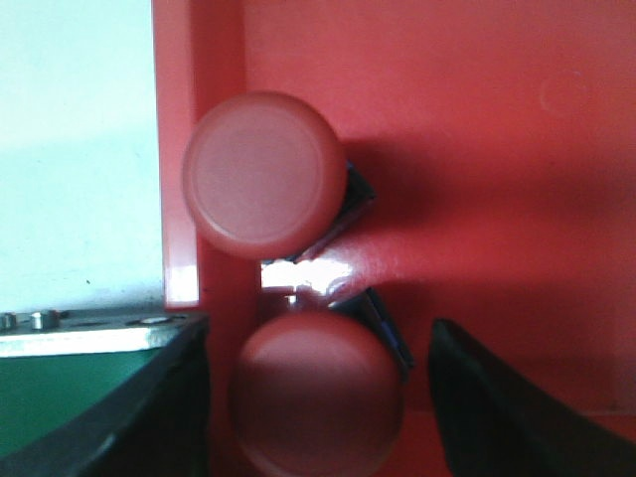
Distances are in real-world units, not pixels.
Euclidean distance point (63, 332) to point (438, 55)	6 inches
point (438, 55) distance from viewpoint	7 inches
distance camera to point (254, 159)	4 inches
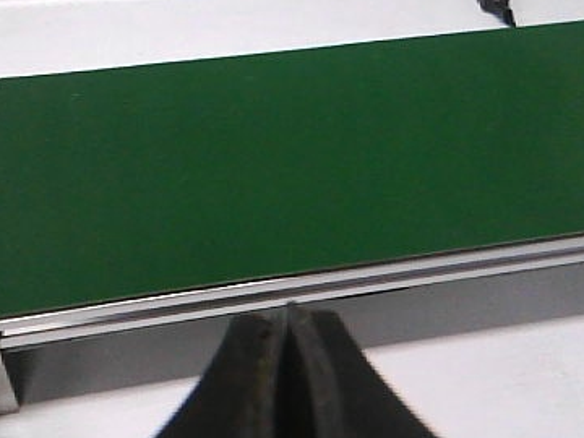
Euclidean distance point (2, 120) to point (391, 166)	8 inches
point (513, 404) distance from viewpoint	15 inches
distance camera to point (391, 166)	15 inches
